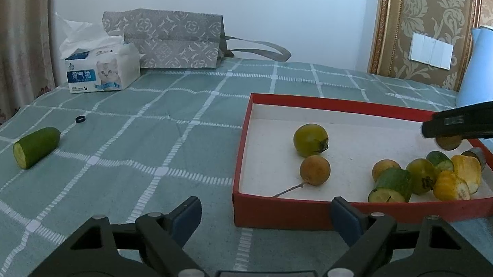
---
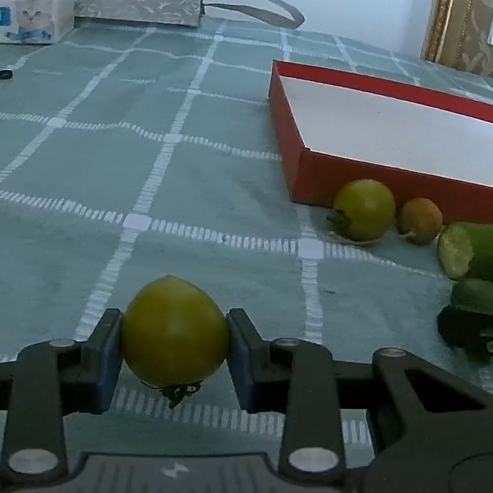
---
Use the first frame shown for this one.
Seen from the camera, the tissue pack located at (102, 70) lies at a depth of 36.9cm.
